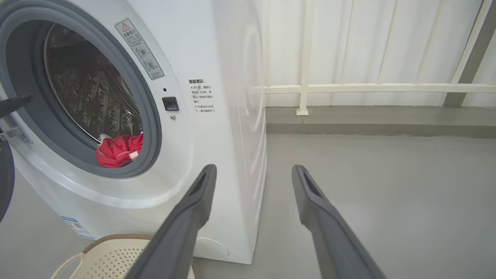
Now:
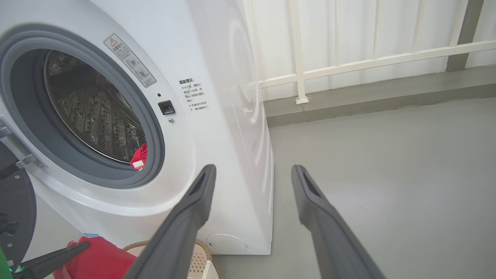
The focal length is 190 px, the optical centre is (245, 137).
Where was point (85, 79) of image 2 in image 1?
[86, 56]
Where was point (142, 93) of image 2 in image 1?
[146, 85]
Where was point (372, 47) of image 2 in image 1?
[377, 71]
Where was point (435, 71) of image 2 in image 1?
[433, 104]
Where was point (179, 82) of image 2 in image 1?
[189, 81]
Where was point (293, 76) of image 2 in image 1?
[297, 87]
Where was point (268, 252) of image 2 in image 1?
[249, 262]
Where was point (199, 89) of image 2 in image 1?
[208, 91]
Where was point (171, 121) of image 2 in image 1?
[173, 117]
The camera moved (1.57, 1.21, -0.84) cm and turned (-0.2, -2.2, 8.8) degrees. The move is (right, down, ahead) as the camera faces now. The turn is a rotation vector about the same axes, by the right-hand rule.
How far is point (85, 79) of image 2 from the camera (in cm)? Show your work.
Same point in image 1: (86, 56)
Lens distortion: too large to triangulate
Estimated depth ≈ 55.8 cm
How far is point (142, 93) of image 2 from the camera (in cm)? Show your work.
Same point in image 1: (146, 85)
Lens distortion: small
Corrected for the turn = (146, 85) rotated by (0.2, 2.2, -8.8) degrees = (148, 100)
Shift in y = 100 − 93 = 7 px, too small to triangulate
Estimated depth ≈ 29.6 cm
